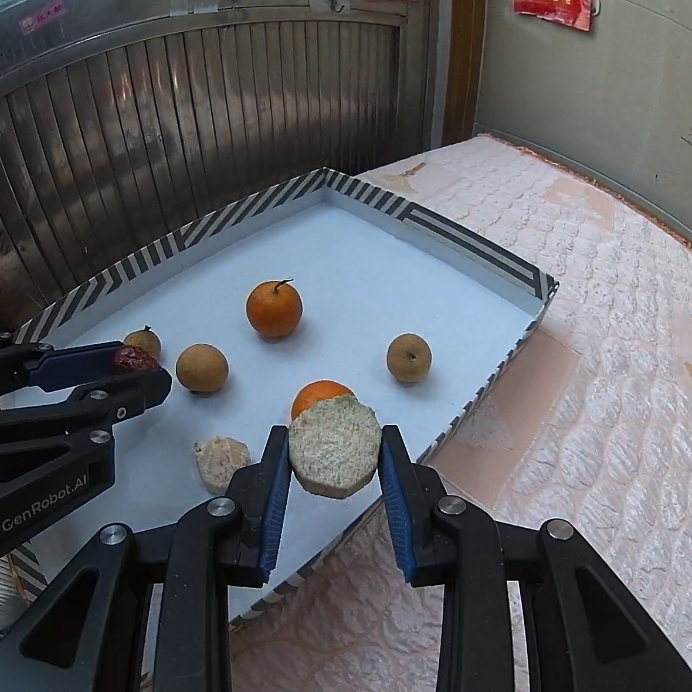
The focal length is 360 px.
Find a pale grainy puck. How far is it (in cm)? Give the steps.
Pixel: (336, 436)
Endpoints: (334, 397), (334, 498)
Apparent span = 498 - 397 = 101 px
True span ≈ 3.3 cm
Depth = focal length * true span / apparent span = 360 * 3.3 / 101 = 11.8 cm
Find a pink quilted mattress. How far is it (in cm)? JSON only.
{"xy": [603, 455], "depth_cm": 15.6}
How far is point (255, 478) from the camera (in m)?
0.090
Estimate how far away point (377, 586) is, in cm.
12.7
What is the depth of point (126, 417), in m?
0.127
